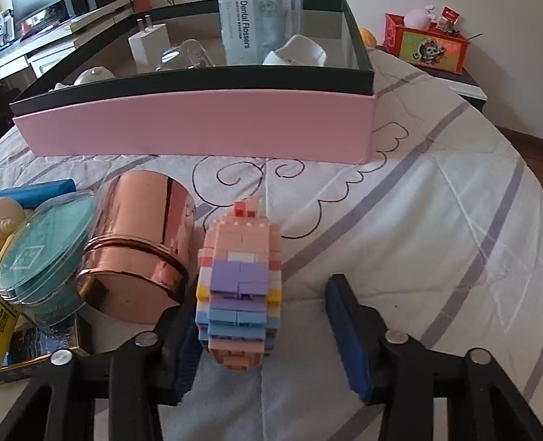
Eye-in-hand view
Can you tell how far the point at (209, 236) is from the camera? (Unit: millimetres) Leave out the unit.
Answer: 92
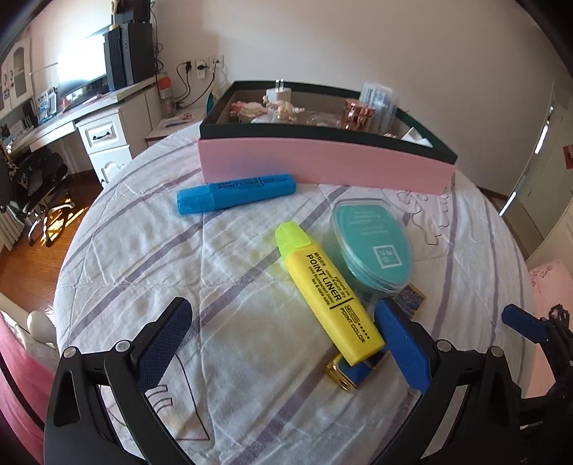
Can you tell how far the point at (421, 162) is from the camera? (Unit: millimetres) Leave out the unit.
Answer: 191
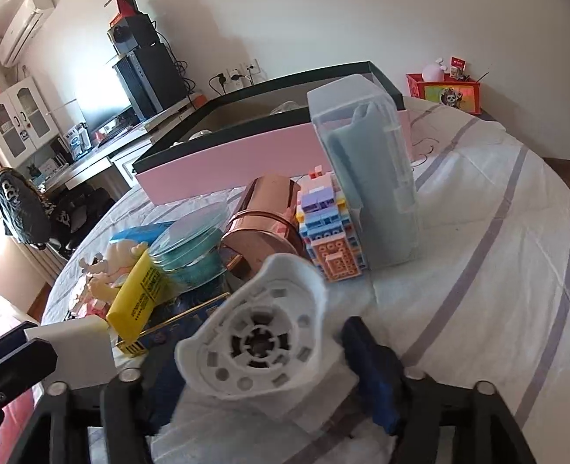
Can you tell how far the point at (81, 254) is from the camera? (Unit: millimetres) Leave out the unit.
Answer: 265
